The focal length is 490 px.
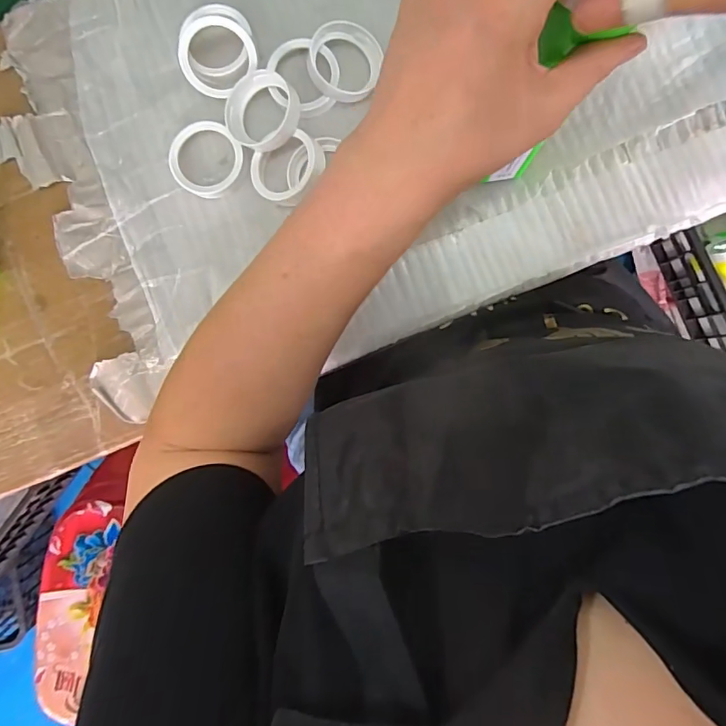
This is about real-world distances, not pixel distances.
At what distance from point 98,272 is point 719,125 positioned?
0.460 metres

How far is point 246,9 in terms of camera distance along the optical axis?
0.316 meters

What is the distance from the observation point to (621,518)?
0.535ft

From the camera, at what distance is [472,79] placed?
169 mm

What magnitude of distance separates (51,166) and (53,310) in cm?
10.4

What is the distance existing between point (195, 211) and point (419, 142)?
0.707 ft

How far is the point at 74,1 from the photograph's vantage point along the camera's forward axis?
0.317 metres

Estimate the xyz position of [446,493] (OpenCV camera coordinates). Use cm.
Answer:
(2.8, 4.0, 16.9)

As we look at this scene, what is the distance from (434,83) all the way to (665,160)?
9.54 inches

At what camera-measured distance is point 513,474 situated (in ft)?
0.559

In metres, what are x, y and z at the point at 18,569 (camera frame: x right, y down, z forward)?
(-0.614, 0.351, 0.988)

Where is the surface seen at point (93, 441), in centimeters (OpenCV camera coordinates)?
(-19.1, 5.0, 37.4)

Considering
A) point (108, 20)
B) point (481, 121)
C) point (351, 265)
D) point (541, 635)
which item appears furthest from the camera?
point (108, 20)

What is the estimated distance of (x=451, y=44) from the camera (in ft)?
0.542

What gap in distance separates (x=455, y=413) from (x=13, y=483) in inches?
13.34

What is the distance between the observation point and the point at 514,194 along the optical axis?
0.334 m

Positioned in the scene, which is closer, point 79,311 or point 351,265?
point 351,265

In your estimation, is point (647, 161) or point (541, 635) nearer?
point (541, 635)

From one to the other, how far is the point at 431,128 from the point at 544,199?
0.181m

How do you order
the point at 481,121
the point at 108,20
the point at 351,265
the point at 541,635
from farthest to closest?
the point at 108,20, the point at 351,265, the point at 481,121, the point at 541,635

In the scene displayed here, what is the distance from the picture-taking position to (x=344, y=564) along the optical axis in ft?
0.541

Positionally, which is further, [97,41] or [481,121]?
[97,41]

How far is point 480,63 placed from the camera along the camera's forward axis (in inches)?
6.48
